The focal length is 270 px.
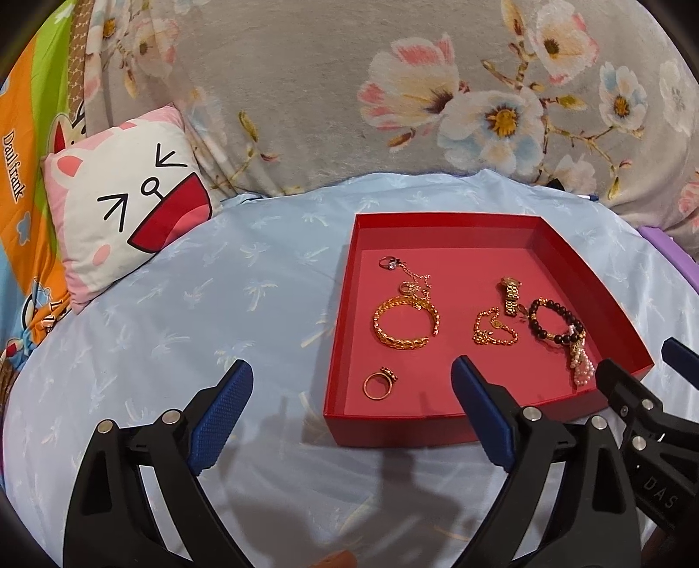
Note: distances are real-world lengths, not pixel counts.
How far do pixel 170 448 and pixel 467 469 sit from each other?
154 mm

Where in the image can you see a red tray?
[472,430]

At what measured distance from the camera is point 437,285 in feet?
0.867

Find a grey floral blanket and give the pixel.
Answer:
(349, 88)

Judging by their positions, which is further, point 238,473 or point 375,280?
point 375,280

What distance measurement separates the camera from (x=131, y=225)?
1.090 feet

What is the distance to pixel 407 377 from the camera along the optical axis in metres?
0.185

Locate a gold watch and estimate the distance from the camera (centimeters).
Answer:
(510, 294), 22.6 centimeters

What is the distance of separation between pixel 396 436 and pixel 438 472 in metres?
0.040

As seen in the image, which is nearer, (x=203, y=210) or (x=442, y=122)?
(x=442, y=122)

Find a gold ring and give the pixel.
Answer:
(378, 383)

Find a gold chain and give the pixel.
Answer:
[493, 328]

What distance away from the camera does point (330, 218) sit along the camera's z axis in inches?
15.52

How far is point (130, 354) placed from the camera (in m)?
0.213

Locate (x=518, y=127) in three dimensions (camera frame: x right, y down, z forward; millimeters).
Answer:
(313, -289, 365)

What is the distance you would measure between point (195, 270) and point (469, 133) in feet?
1.676

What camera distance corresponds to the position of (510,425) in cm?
6.3

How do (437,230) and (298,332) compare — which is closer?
(298,332)

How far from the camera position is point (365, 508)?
0.112m

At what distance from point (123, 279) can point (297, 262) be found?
333mm

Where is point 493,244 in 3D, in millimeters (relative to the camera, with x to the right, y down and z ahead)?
(184, -50, 305)

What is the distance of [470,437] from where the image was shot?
5.07 inches

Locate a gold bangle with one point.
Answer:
[403, 323]
